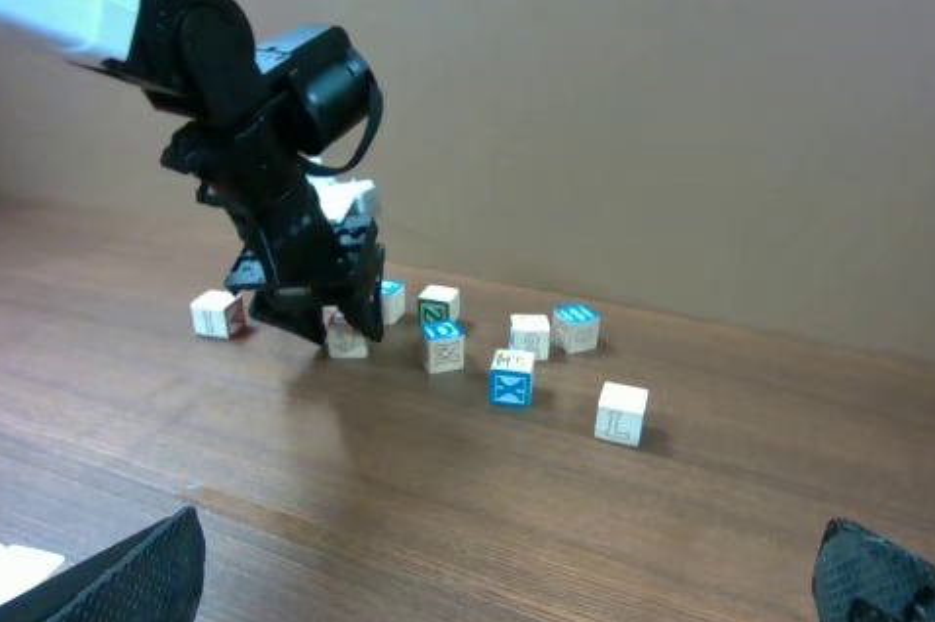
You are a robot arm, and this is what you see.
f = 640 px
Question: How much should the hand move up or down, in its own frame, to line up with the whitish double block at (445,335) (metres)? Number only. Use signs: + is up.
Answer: -0.147

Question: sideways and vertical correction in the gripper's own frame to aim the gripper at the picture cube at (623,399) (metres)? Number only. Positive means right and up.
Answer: 0.074, -0.158

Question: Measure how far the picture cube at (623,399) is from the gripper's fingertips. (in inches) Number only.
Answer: 13.5

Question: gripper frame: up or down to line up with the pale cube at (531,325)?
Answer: down

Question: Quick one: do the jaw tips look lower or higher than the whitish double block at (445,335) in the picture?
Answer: lower

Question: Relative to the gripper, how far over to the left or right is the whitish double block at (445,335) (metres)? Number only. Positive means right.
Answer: -0.053

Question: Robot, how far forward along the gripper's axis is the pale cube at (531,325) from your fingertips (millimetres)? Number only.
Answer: 402

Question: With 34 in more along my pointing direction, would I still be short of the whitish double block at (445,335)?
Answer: no

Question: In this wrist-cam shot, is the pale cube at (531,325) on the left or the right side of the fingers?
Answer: right

